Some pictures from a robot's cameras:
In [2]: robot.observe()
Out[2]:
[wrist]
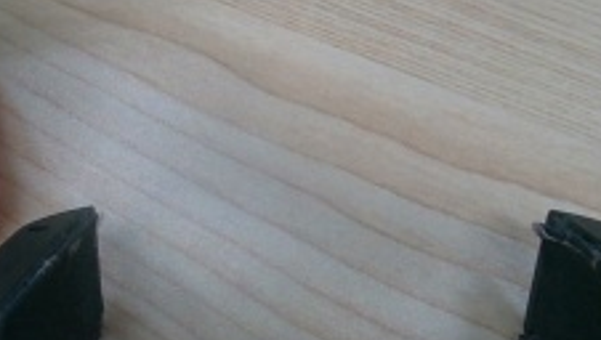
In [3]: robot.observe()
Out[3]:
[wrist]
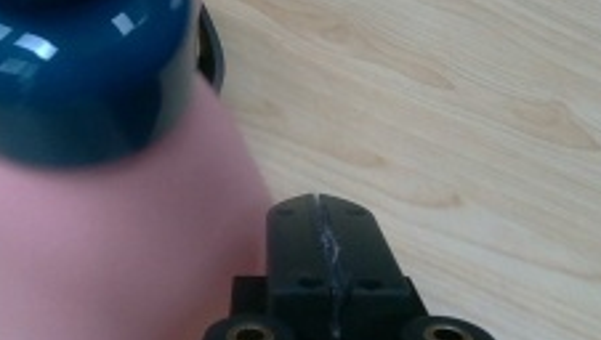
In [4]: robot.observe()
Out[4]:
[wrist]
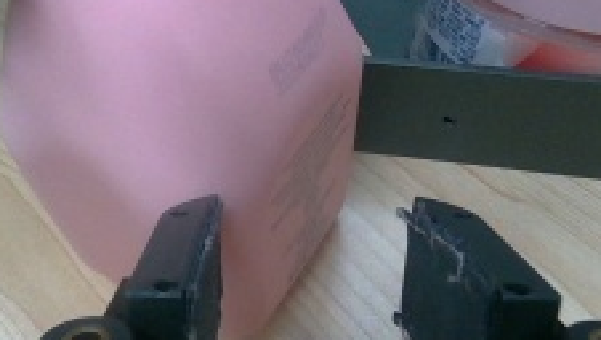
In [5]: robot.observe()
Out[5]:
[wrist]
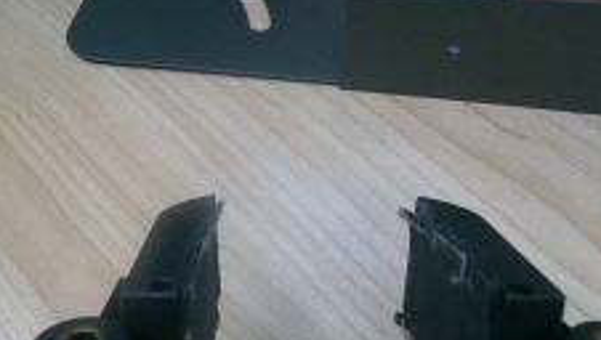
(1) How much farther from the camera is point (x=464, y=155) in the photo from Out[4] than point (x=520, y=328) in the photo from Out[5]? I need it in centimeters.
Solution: 12.5
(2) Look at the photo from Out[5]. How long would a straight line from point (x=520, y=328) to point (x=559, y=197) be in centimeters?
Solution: 10.9
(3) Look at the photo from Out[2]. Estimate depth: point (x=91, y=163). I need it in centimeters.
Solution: 11.7
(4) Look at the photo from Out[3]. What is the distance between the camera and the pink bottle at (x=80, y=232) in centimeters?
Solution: 10.0
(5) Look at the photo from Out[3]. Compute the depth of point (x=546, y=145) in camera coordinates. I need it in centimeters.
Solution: 25.9
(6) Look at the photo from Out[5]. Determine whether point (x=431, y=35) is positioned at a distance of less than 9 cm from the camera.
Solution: no
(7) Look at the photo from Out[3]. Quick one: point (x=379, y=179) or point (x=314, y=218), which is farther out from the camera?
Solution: point (x=379, y=179)
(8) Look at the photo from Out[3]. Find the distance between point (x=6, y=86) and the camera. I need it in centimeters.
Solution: 7.8
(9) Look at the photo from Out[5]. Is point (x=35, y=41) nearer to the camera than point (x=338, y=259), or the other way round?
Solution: point (x=338, y=259)
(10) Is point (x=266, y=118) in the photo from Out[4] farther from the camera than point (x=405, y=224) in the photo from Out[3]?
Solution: no
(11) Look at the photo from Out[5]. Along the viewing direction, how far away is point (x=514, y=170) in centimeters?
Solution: 17.6
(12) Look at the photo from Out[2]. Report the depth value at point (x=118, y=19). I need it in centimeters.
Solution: 13.9
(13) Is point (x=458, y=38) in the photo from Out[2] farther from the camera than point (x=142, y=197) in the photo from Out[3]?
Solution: yes
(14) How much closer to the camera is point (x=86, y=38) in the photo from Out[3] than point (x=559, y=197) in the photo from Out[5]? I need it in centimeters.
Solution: 9.0
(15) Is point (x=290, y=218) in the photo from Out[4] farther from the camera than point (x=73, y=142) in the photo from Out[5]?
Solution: no
